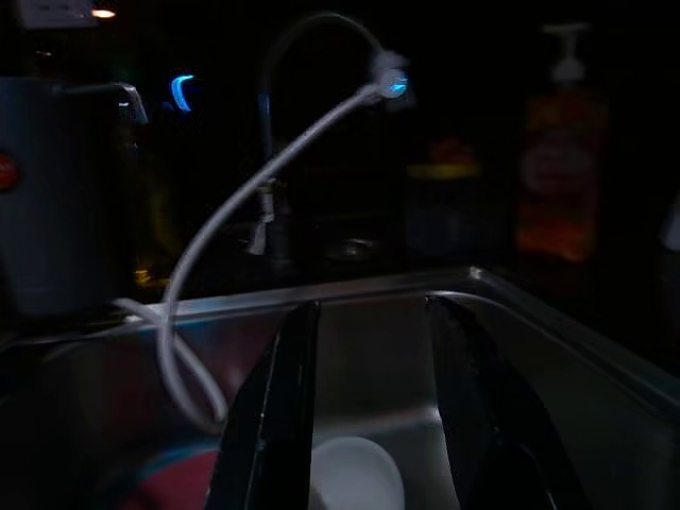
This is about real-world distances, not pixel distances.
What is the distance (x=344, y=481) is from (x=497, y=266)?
32.1 cm

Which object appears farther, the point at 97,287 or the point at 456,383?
the point at 97,287

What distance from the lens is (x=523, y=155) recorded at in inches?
21.30

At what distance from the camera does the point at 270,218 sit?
540 millimetres

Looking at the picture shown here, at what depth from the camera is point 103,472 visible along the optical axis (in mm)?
474

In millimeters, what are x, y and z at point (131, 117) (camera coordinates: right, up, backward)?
(-237, 146, -489)

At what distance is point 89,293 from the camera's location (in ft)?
1.597

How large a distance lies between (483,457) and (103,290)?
52.2 centimetres

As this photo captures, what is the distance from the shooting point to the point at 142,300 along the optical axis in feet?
1.706

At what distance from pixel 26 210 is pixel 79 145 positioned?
86mm

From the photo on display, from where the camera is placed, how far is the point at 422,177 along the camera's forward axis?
22.92 inches

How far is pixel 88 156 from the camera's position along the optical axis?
0.465 m

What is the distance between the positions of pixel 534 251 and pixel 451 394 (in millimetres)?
512

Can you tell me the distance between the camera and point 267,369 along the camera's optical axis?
7.7 cm

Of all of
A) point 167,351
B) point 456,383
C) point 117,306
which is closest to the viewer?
point 456,383

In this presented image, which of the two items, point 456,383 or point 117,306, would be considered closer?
point 456,383

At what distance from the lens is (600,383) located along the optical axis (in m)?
0.353

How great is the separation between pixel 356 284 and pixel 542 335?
0.220m

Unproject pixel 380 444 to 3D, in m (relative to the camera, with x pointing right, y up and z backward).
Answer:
(0.048, -0.232, -0.501)

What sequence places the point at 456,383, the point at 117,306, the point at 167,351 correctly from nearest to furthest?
1. the point at 456,383
2. the point at 167,351
3. the point at 117,306

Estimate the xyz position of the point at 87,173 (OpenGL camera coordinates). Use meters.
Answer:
(-0.273, 0.079, -0.466)

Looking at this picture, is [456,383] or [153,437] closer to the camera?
[456,383]

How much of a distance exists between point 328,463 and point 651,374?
0.973 ft
